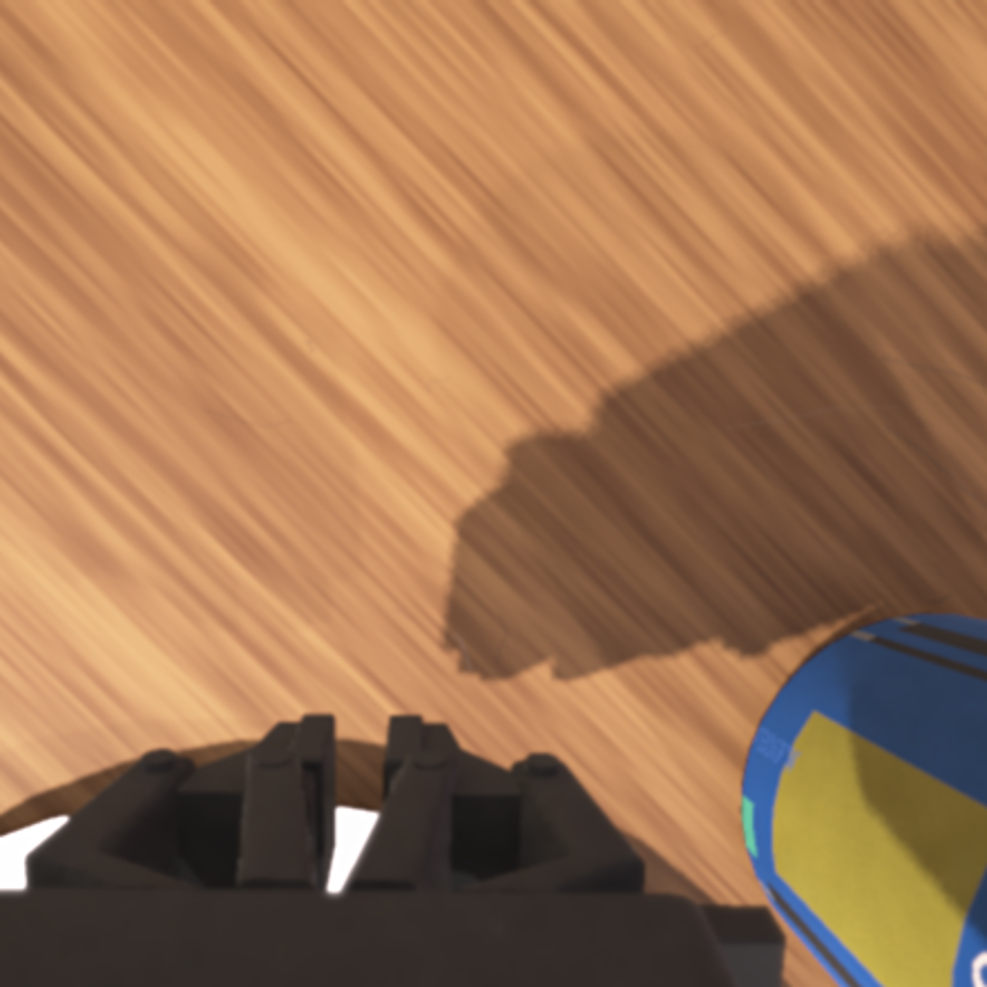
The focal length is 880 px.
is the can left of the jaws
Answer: nope
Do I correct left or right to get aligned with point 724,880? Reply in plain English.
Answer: Right.
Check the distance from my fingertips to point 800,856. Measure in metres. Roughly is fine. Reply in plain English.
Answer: Around 0.07 metres, I'd say.
